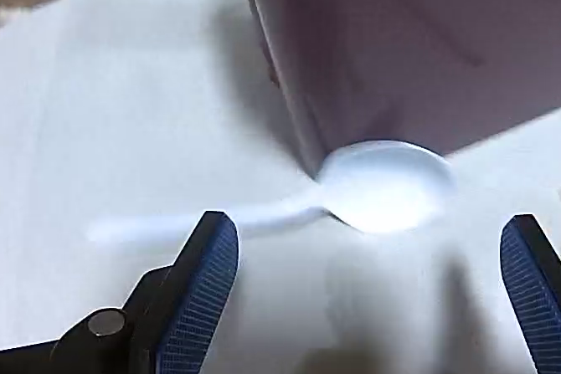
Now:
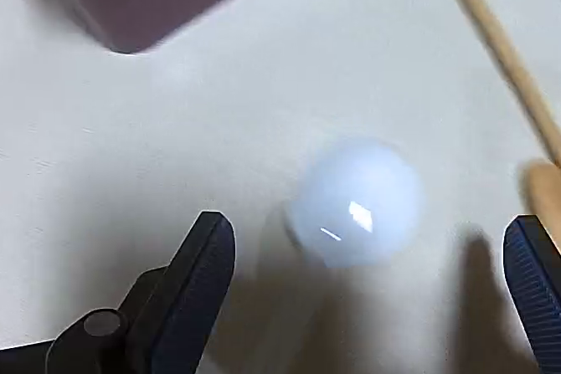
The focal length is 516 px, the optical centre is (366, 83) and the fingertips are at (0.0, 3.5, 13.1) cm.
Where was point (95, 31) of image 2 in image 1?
[304, 160]
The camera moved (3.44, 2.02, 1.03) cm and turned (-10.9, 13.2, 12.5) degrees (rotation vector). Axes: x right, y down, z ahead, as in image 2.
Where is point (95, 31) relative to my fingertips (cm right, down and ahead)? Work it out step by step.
In image 1: (304, 160)
Lens distortion: too large to triangulate
Depth ≈ 16.0 cm
Right of the camera ≈ -9.4 cm
Down from the camera ≈ -1.8 cm
Offset = (right, down, depth) − fingertips = (-9.4, -1.8, 16.0) − (0.0, 3.5, 13.1) = (-9.4, -5.3, 2.9) cm
Between the fingers? no
